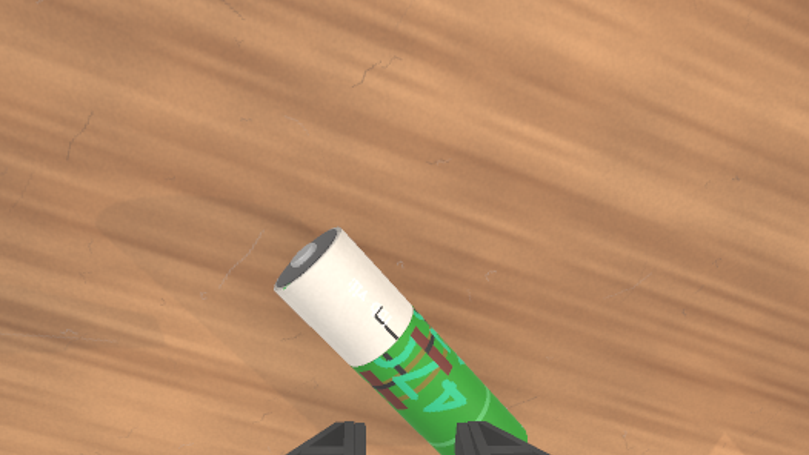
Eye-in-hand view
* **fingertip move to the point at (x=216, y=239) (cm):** left by 4, then up by 3, then forward by 3
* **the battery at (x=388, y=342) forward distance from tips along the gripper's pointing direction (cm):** 1
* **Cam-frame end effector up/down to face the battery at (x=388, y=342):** up
